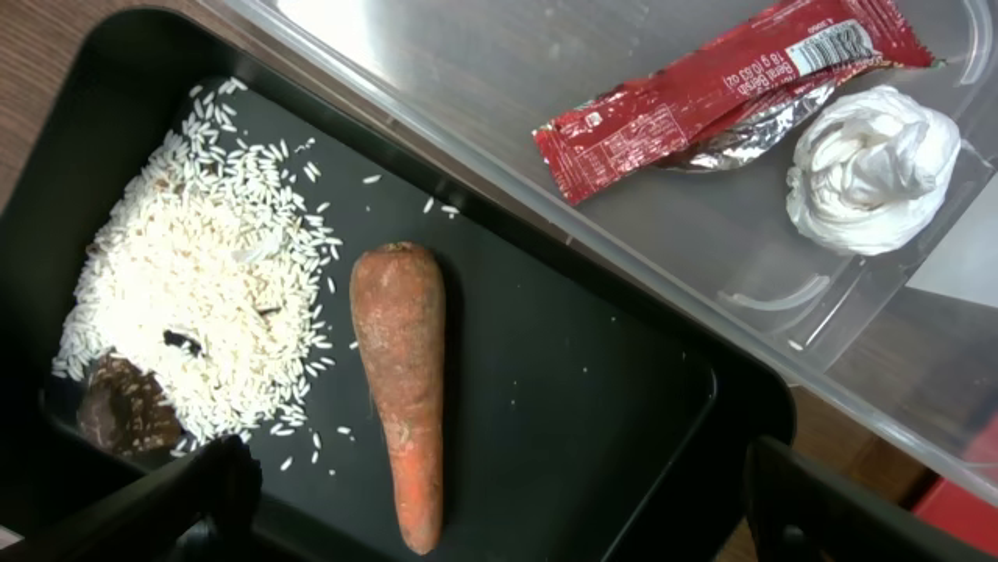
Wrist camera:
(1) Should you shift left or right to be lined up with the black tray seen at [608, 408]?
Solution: Right
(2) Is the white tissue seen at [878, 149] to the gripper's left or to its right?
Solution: Right
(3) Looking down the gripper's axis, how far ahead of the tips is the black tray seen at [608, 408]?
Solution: About 9.9 cm
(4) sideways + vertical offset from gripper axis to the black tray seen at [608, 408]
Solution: Right by 4.7 cm, down by 7.0 cm
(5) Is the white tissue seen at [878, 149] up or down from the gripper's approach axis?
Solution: Up
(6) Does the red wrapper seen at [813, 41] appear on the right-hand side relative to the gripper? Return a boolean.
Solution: True
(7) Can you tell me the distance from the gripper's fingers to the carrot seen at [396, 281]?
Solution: About 9.2 cm
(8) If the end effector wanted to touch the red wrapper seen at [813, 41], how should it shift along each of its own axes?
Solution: Right by 10.7 cm, up by 7.1 cm, forward by 11.9 cm
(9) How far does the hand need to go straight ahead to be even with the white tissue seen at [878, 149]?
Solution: About 9.0 cm
